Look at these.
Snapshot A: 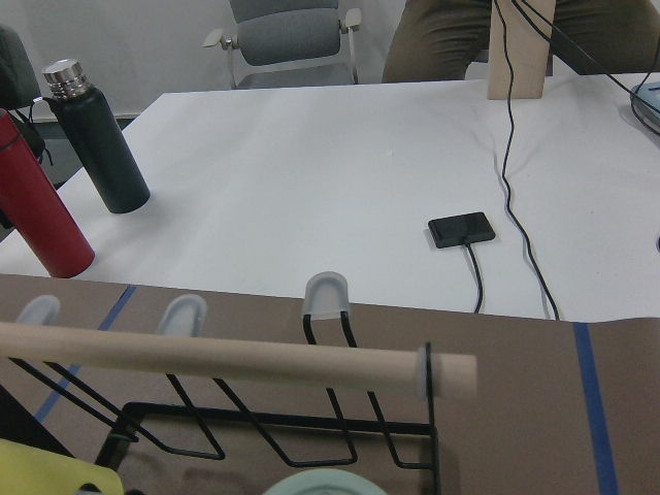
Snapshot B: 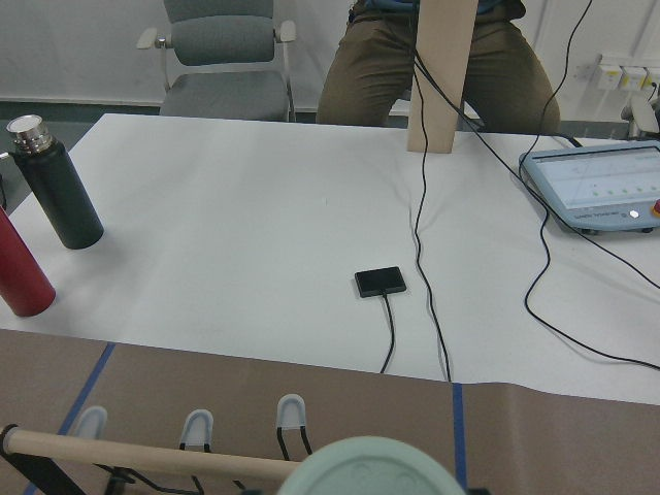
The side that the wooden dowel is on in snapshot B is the left.
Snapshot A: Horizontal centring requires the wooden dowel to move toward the right.
